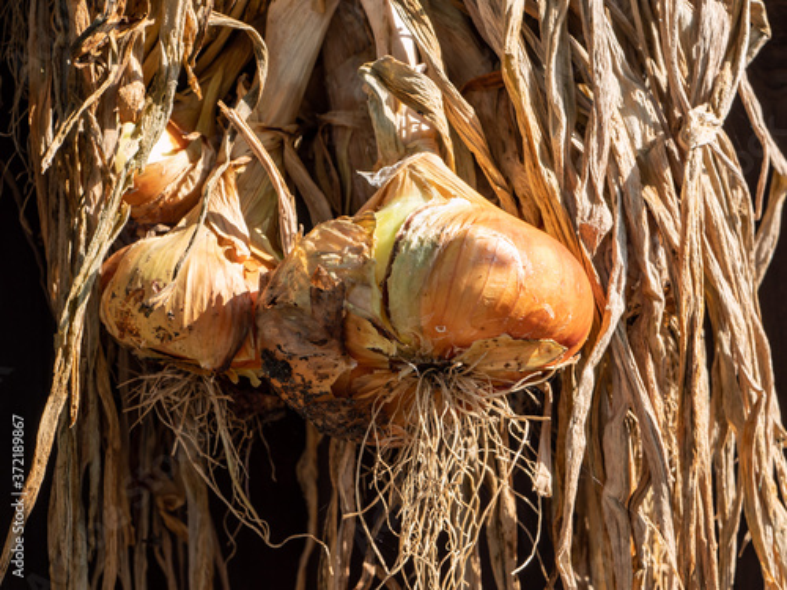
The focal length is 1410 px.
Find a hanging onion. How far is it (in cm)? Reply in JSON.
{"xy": [417, 302], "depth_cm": 44.4}
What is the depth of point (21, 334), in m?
0.563
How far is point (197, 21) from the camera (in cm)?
51.2
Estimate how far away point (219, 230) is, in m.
0.493
